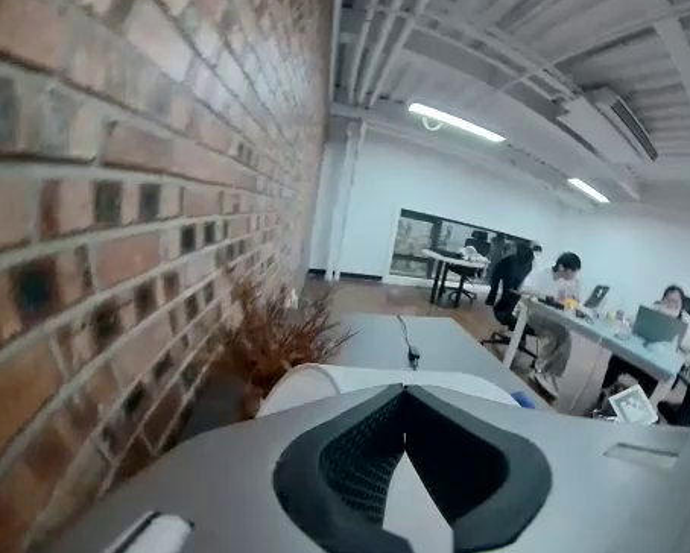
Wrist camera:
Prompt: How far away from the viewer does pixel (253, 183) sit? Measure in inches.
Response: 25.0 in

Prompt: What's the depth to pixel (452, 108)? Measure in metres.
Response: 2.400 m

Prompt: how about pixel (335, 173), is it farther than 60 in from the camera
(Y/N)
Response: Y

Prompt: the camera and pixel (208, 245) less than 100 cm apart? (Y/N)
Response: Y

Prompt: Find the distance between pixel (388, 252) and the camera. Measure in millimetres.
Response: 3859 mm

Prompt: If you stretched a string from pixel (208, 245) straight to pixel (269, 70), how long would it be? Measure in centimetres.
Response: 49.6 cm

